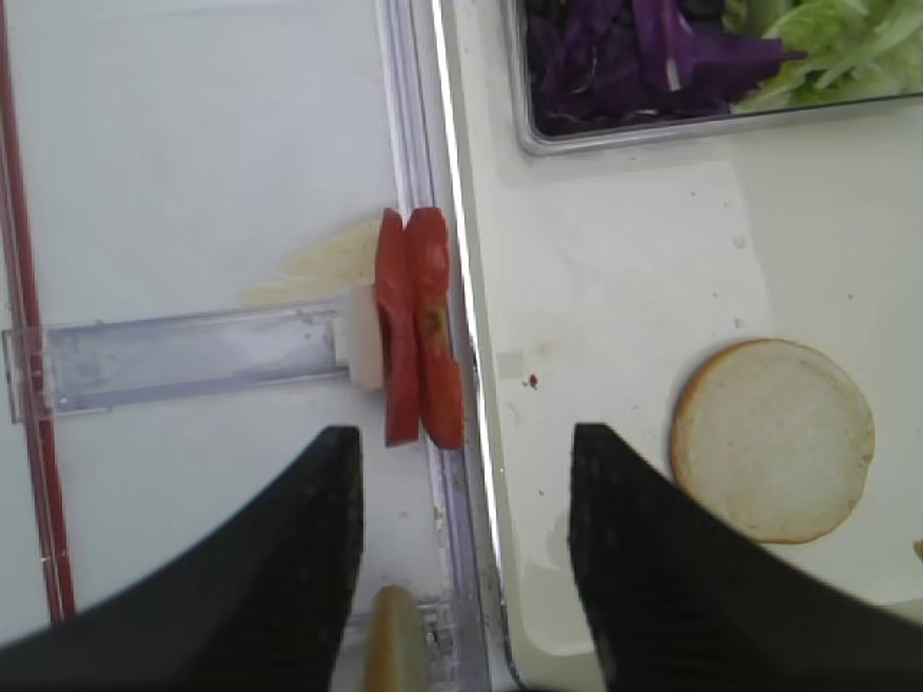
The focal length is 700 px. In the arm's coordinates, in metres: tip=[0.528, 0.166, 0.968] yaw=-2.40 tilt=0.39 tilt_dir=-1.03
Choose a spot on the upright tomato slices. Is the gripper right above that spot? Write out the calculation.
Upright tomato slices: at (423, 329)
Where the gripper would land: (433, 394)
Gap right in the picture ≈ -0.004 m
Gap up in the picture ≈ 0.024 m
Picture right, in the arm's axes = (cos(yaw), sin(yaw)) = (cos(-2.40), sin(-2.40)) = (-0.737, -0.675)
Picture up, in the arm's axes = (-sin(yaw), cos(yaw)) = (0.675, -0.737)
Move = gap right × picture right + gap up × picture up = -0.004 × (-0.737, -0.675) + 0.024 × (0.675, -0.737) = (0.019, -0.015) m
New position = tip + move = (0.528, 0.166) + (0.019, -0.015) = (0.547, 0.151) m
Length of the move = √(0.019² + (-0.015)²) = 0.024 m
Lined up (within 0.02 m)? 0.024 ≥ 0.02, so no
